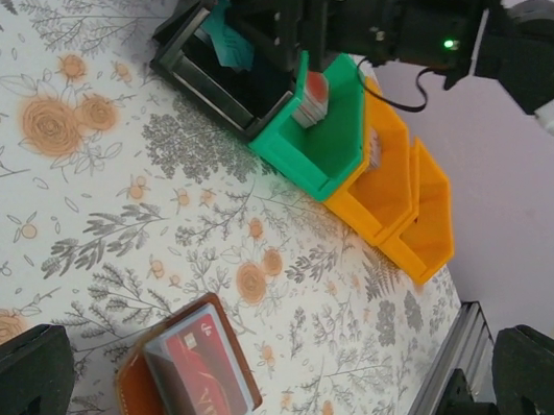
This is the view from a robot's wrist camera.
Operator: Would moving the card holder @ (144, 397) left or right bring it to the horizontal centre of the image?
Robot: right
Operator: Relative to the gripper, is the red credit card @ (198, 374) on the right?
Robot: no
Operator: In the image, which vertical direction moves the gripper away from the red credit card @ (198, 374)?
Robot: up
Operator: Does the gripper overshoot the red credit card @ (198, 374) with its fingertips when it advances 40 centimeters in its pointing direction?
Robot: yes
